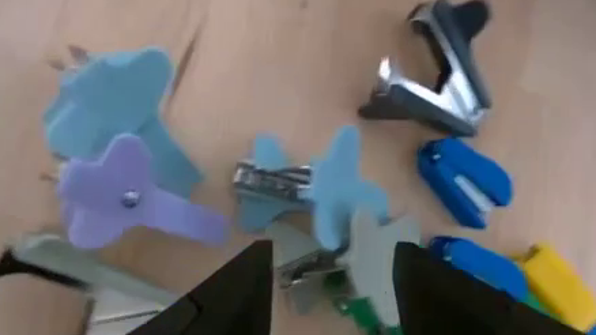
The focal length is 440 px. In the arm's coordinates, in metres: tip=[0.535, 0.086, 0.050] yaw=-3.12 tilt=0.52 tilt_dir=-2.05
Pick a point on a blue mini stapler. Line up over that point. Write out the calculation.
Blue mini stapler: at (467, 180)
Spot straight below the gripper: (288, 251)
Gap right in the picture ≈ 0.071 m
Gap up in the picture ≈ 0.027 m
Picture right, in the arm's axes = (cos(yaw), sin(yaw)) = (cos(-3.12), sin(-3.12)) = (-1.000, -0.022)
Picture up, in the arm's axes = (-sin(yaw), cos(yaw)) = (0.022, -1.000)
Move = gap right × picture right + gap up × picture up = 0.071 × (-1.000, -0.022) + 0.027 × (0.022, -1.000) = (-0.070, -0.029) m
Goal = tip + move = (0.535, 0.086) + (-0.070, -0.029) = (0.465, 0.057) m
Length of the move = √((-0.070)² + (-0.029)²) = 0.076 m
Lined up to begin with (within 0.02 m)? 0.076 ≥ 0.02, so no
